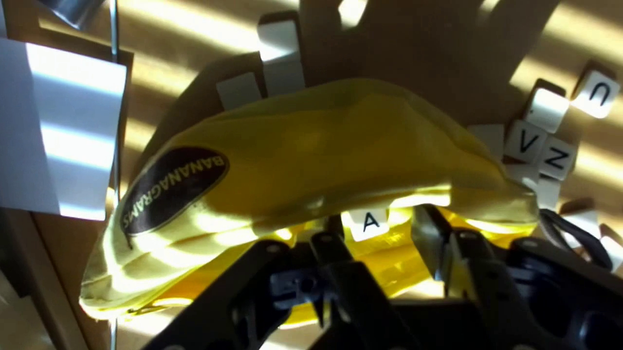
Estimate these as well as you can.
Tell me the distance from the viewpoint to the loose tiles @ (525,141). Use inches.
7

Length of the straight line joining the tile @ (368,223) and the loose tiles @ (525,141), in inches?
4

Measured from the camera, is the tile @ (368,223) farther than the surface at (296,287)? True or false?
true

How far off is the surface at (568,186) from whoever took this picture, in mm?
188

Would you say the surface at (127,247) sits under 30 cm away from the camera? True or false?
true

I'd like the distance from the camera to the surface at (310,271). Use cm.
12

